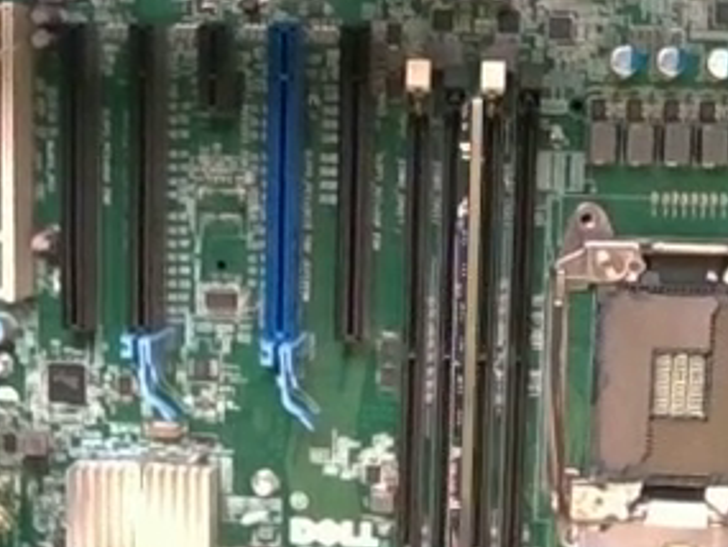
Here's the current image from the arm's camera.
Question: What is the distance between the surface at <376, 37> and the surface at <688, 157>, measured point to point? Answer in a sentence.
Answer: A straight line from the surface at <376, 37> to the surface at <688, 157> would be 9.5 cm long.

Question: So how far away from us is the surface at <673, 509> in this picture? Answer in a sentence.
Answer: The distance from the camera to the surface at <673, 509> is 29.2 cm.

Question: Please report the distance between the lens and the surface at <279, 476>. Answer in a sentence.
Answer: The z-distance from the camera to the surface at <279, 476> is 30.7 cm.

